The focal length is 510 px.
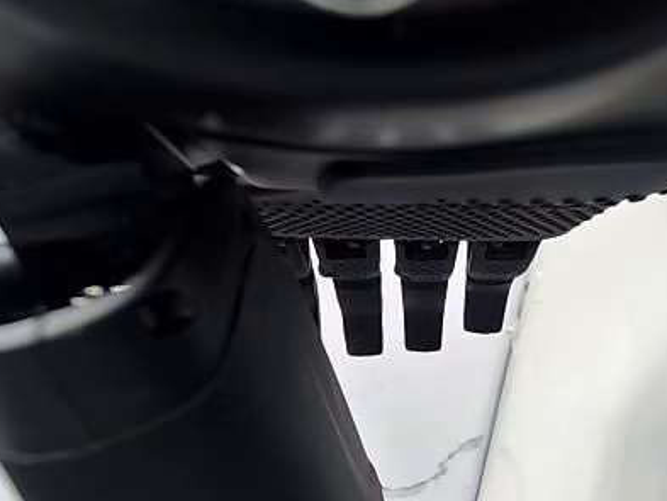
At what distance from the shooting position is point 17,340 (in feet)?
0.152

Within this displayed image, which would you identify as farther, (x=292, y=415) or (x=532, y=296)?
(x=532, y=296)

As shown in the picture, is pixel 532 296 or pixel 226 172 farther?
pixel 532 296

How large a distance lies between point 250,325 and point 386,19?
0.034m

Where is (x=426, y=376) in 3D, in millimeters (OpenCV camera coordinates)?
(92, 124, 491)

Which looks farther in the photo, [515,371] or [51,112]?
[515,371]

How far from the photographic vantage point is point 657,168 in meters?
0.064

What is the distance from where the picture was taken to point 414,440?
47.0 centimetres

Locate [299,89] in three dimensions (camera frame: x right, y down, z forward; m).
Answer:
(-0.003, -0.017, 0.057)

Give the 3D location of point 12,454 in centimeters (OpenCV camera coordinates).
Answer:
(-2.9, 1.9, 4.9)

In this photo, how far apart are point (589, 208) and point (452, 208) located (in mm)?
22

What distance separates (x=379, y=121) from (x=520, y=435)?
1.361 feet

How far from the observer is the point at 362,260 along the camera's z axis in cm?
13.9

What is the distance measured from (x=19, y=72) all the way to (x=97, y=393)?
0.097 feet

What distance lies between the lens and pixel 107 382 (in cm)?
4.8

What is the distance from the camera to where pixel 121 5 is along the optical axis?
51 millimetres

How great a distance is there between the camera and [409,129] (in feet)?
0.203

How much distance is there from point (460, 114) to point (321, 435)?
43 millimetres

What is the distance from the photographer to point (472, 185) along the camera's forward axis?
70mm

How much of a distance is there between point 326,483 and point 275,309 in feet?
0.078

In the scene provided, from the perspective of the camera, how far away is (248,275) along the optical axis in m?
0.057
